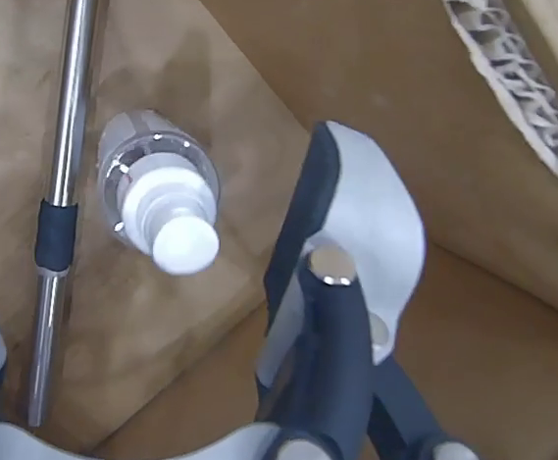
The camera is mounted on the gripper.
Compared with the metal rod at (70,124), is the spot at pixel (375,294) farther from the camera? Return a boolean. Answer: false
Taking the spot at pixel (499,4) as the closer one, how much farther is the spot at pixel (170,303)? Reply in plain English. Answer: I'd say 6.6 inches.
What depth would a depth sensor at the camera report for the spot at pixel (529,128)? Reply in plain English. Answer: About 4.5 inches from the camera.
Now find how far the spot at pixel (531,8) is from the metal rod at (70,124). Reply in plain English. Answer: Roughly 7.0 inches.
Compute the depth of the spot at pixel (424,436) in camera coordinates. Reply in plain English. Answer: Estimated at 3.6 inches.
